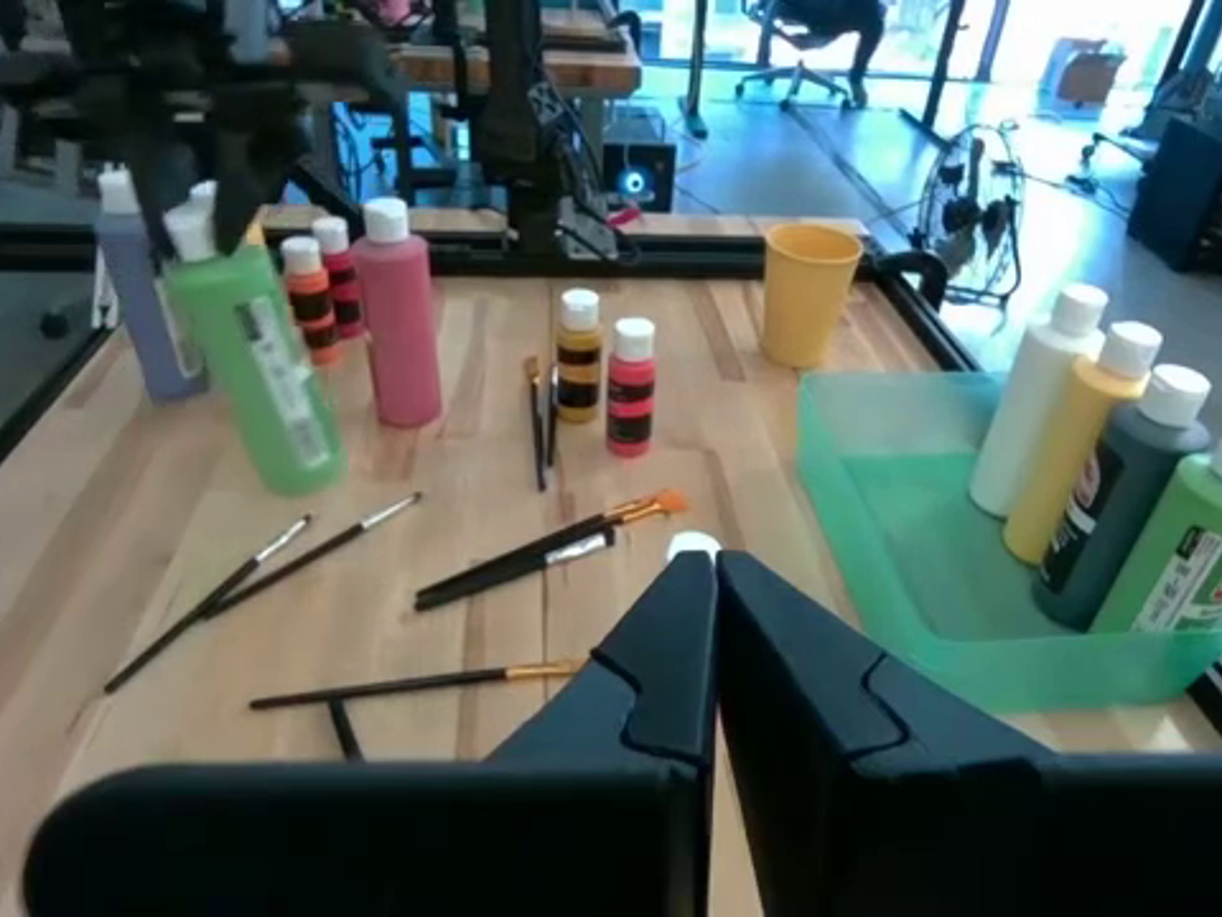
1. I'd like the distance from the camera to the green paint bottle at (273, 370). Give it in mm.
429 millimetres
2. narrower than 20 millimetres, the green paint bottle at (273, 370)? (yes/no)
No
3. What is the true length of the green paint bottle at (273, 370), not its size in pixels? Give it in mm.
161 millimetres
